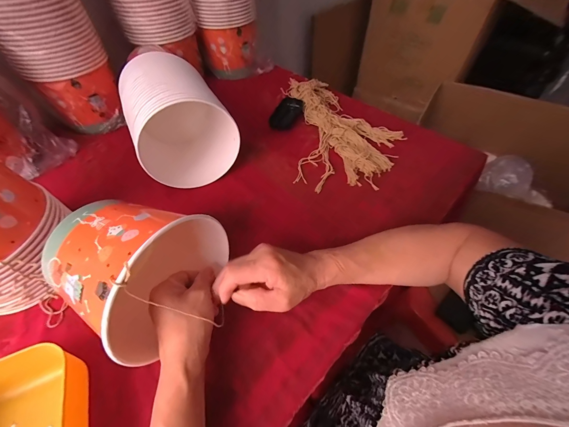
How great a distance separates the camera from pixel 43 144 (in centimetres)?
50.4

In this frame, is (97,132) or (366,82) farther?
(366,82)

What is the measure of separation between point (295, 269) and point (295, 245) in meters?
0.122

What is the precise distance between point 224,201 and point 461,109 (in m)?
1.109

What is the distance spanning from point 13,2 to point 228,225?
1.603 feet

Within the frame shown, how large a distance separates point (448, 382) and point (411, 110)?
129.8 centimetres

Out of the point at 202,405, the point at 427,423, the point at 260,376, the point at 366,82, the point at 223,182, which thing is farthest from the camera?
the point at 366,82

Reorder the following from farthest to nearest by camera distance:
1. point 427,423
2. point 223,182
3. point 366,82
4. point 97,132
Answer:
point 366,82 → point 97,132 → point 223,182 → point 427,423

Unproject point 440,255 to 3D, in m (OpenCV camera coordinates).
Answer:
(0.199, 0.054, 0.320)

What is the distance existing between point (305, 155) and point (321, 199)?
127 millimetres

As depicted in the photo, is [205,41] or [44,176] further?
[205,41]

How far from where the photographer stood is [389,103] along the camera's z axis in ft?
4.194

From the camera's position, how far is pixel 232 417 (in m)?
0.267

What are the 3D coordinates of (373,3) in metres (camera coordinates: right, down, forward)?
(0.395, -0.936, 1.119)

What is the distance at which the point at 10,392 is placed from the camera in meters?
0.285

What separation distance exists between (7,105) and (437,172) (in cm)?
79.7

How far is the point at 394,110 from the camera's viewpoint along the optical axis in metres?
1.283

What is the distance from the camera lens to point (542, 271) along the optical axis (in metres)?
0.235

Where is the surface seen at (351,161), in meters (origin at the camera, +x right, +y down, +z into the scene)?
(0.134, -0.103, 0.500)

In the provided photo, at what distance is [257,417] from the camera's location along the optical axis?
27.1 cm

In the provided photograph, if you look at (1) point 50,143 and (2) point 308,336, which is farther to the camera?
(1) point 50,143

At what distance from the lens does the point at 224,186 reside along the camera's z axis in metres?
0.467

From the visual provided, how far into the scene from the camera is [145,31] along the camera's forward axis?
55.4cm
